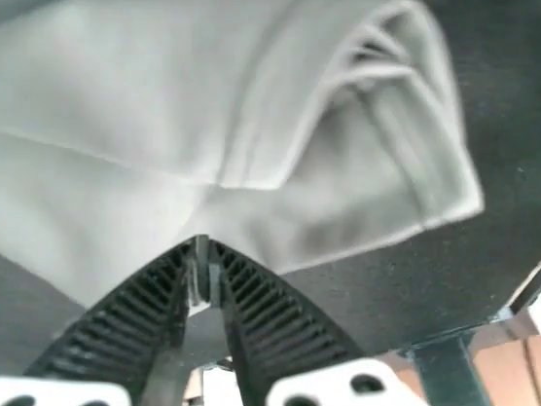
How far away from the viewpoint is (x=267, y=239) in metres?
0.189

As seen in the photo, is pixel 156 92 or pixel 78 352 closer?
pixel 78 352

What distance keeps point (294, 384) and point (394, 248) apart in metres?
0.129

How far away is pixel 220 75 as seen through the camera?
0.132 metres

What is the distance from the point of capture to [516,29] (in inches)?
5.58

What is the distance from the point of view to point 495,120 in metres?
0.161

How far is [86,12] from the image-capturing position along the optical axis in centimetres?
12.2

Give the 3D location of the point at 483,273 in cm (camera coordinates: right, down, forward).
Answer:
(9.7, 3.2, 21.1)

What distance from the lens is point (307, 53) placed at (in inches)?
5.03

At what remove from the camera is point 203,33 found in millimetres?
127

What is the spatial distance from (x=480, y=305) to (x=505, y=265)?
0.028m

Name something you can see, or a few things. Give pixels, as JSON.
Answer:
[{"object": "ribbed folded hem", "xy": [372, 49]}]

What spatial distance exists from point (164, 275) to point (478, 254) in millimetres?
151

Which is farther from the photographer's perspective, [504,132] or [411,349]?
[411,349]

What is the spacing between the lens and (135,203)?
0.172 metres

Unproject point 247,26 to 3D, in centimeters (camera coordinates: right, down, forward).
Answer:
(-0.7, -5.1, 12.7)

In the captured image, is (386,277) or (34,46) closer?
(34,46)

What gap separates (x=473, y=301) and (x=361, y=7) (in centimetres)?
16.0
